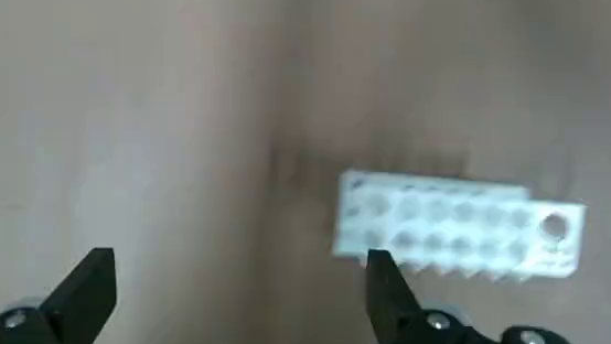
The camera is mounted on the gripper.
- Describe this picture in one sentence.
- A blurry view past a gripper shows a whitish object with rows of round marks, a jagged lower edge and a hole near one end, lying on a brownish-grey surface.
- What distance along the pointing axis separates the jaws from the point at column 458, row 226?
- Approximately 28.5 cm.
- Determine the left-right offset of the point at column 458, row 226 from the fingertips.
- About 20.5 cm right.
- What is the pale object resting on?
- a plain brownish surface
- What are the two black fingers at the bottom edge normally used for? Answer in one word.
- gripping
